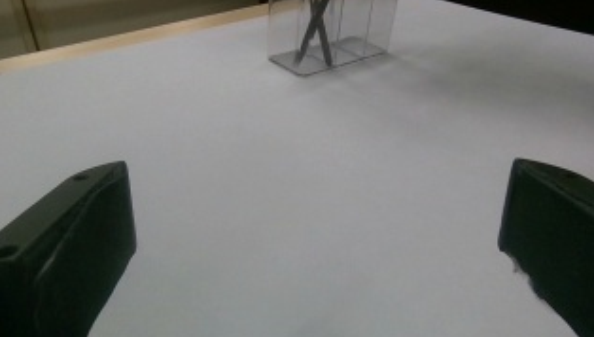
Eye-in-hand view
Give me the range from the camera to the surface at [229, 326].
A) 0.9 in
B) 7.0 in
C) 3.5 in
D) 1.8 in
B) 7.0 in

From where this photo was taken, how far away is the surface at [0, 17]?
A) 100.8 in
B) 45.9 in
B) 45.9 in

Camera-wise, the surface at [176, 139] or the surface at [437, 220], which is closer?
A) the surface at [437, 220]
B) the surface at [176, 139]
A) the surface at [437, 220]

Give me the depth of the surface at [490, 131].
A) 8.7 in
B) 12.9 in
B) 12.9 in

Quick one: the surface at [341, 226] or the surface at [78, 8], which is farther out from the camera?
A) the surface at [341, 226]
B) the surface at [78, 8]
B) the surface at [78, 8]

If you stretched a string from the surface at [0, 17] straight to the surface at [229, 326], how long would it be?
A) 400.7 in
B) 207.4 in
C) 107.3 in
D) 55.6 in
D) 55.6 in

